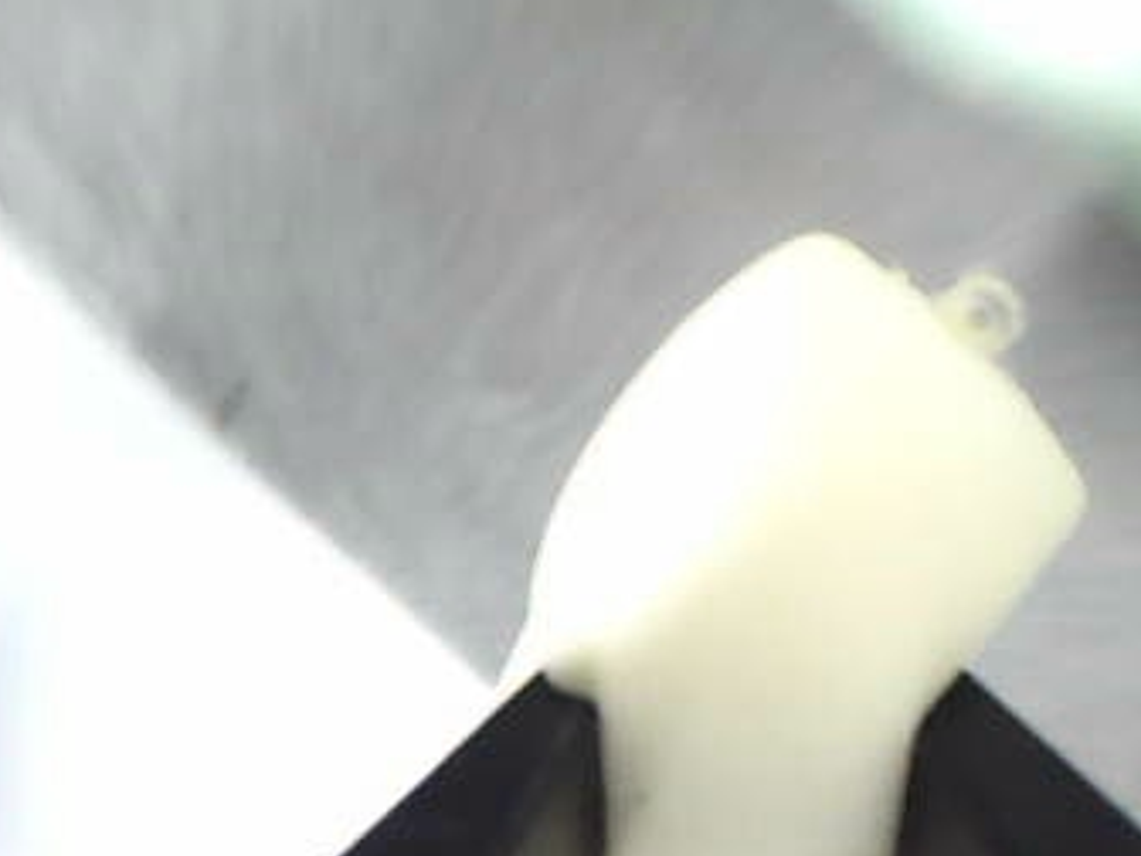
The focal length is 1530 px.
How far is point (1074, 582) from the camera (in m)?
0.225
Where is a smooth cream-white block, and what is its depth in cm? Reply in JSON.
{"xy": [823, 494], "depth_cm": 10.4}
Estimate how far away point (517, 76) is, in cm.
22.9
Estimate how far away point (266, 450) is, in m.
0.261
